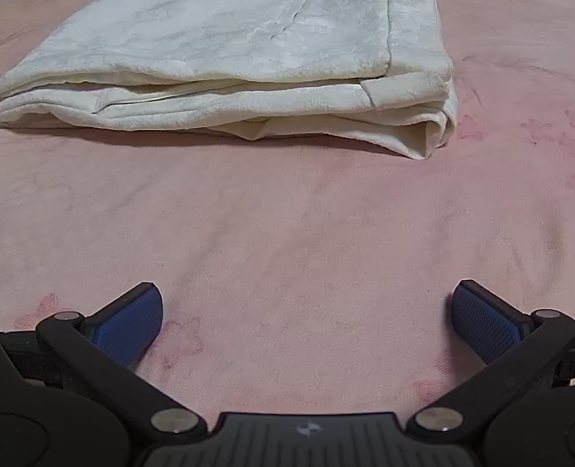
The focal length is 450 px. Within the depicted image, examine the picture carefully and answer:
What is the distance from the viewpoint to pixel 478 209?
0.544 feet

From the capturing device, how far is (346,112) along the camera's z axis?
19.4cm

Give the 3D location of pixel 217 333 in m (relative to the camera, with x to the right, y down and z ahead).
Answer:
(-0.021, 0.031, 0.135)

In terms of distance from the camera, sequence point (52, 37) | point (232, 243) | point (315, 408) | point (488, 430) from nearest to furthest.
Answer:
point (488, 430) → point (315, 408) → point (232, 243) → point (52, 37)

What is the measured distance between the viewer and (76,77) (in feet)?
0.738

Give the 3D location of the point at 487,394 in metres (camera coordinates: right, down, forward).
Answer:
(0.032, 0.027, 0.065)

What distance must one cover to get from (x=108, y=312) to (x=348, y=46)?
0.589 ft

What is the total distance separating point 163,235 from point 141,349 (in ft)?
0.189

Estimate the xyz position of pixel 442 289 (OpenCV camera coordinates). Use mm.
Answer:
(49, 19, 139)

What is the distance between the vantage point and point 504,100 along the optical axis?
0.794 ft

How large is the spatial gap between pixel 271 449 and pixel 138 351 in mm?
74

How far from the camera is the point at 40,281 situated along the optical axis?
0.155 m

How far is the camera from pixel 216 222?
172 mm

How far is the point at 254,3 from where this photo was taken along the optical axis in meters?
0.309

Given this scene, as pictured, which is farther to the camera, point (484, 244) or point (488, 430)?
point (484, 244)

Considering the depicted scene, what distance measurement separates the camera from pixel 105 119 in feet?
0.706

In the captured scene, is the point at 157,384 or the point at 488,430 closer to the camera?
the point at 488,430

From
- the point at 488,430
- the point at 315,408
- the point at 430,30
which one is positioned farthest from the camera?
the point at 430,30

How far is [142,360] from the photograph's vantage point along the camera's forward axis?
5.06 inches

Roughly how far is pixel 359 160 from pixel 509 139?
80 millimetres

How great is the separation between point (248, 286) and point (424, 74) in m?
0.117

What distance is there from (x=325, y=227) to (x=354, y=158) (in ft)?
0.152

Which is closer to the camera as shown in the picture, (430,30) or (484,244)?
(484,244)
